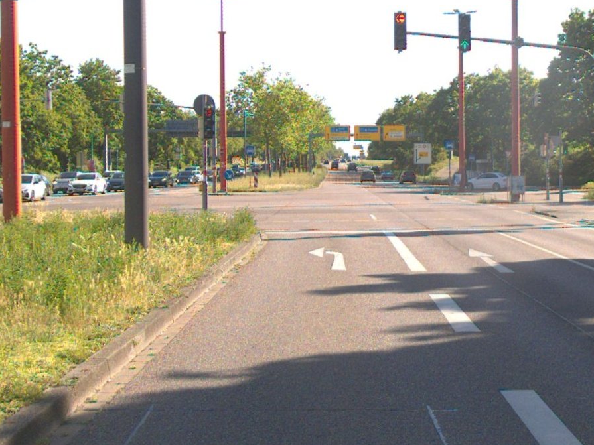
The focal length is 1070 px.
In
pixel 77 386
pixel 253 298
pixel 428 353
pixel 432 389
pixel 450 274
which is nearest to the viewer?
pixel 77 386

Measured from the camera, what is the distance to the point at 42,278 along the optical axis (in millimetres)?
11308

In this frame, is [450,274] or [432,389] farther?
[450,274]

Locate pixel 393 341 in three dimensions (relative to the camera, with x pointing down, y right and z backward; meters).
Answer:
(1.04, 0.88, -9.83)

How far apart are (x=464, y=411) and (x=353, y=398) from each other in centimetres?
75

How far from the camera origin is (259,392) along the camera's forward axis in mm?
7602

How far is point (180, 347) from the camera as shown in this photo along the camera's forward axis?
944cm

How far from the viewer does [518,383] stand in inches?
310

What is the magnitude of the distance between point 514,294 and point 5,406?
842 centimetres

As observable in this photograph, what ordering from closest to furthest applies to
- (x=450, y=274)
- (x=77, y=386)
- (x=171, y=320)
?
(x=77, y=386) < (x=171, y=320) < (x=450, y=274)

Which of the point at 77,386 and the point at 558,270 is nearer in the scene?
the point at 77,386

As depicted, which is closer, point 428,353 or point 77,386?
point 77,386

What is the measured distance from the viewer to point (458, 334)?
10.2m

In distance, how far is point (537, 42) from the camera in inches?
1336

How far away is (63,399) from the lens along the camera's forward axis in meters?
6.67

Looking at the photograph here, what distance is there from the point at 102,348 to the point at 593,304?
636 centimetres

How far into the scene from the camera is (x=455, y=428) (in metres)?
6.48

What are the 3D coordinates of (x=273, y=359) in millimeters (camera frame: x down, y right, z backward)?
(1066, -192, -8830)

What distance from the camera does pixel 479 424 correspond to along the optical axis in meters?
6.67

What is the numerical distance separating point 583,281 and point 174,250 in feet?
19.1

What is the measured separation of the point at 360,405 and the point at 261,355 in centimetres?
202

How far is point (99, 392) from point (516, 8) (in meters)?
50.1

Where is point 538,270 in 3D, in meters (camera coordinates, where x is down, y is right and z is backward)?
(0.72, 3.84, -16.88)
